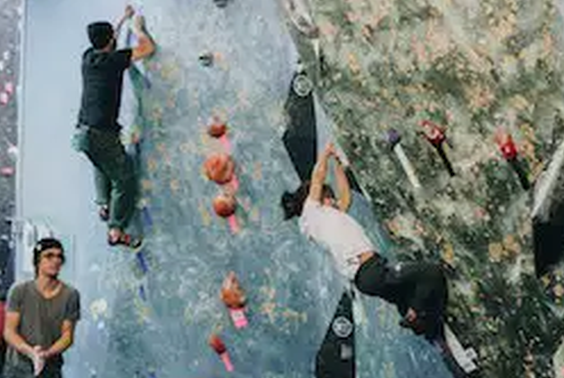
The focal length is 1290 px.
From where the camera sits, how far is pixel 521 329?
5444 mm

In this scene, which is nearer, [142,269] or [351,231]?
[351,231]

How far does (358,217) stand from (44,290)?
72.2 inches

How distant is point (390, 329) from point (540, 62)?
111 inches

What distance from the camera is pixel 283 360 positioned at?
27.9 ft

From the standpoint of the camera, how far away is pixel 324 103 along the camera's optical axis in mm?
5947

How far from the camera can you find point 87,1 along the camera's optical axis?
377 inches

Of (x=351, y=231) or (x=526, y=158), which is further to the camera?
(x=351, y=231)

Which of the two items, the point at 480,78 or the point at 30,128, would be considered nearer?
the point at 480,78

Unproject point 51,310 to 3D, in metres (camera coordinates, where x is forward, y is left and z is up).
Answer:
(7.07, 1.23, -0.65)

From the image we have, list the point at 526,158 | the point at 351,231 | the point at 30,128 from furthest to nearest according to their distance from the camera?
the point at 30,128, the point at 351,231, the point at 526,158

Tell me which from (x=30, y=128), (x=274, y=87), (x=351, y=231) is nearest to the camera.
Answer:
(x=351, y=231)

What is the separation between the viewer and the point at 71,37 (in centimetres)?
967

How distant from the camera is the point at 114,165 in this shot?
8.92 m

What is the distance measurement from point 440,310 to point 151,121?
3.74m

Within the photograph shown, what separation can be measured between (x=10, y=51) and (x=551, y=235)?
10551 millimetres

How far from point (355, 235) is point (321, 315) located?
79.4 inches

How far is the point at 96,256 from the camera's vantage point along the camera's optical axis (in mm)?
9458

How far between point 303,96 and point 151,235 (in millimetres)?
1655

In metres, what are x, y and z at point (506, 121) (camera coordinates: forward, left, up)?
(5.08, -0.89, 0.27)

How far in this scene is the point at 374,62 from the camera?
5.53m

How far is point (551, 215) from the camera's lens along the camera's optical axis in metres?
5.06

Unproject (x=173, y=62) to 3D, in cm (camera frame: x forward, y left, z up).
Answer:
(895, 74, 87)
